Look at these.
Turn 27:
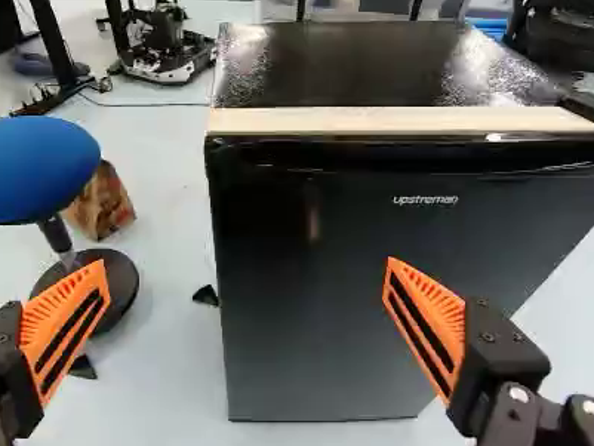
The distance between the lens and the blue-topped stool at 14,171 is 0.564 meters.
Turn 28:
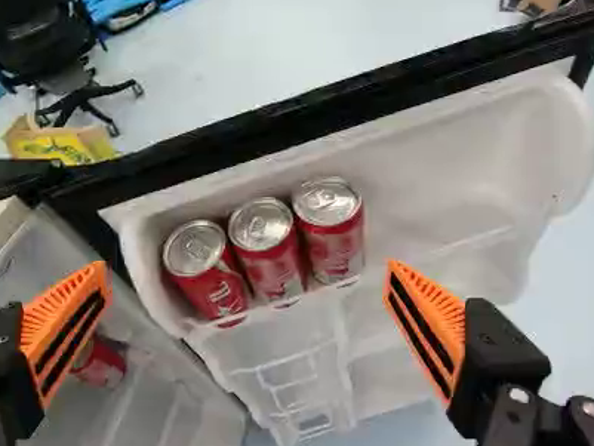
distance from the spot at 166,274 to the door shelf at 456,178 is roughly 0.276 meters
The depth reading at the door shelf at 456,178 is 0.350 meters.
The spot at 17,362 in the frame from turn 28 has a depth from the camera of 0.105 meters.
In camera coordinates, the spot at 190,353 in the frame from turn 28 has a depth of 0.554 meters.
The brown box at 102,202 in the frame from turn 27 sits 1.112 meters from the camera.
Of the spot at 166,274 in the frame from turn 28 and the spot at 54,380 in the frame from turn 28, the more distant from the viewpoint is the spot at 166,274 in the frame from turn 28.
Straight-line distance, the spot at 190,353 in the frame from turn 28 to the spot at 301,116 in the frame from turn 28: 0.445 meters.
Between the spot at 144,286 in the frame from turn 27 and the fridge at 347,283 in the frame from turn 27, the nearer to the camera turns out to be the fridge at 347,283 in the frame from turn 27.
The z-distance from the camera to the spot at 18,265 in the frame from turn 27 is 1.097 meters.
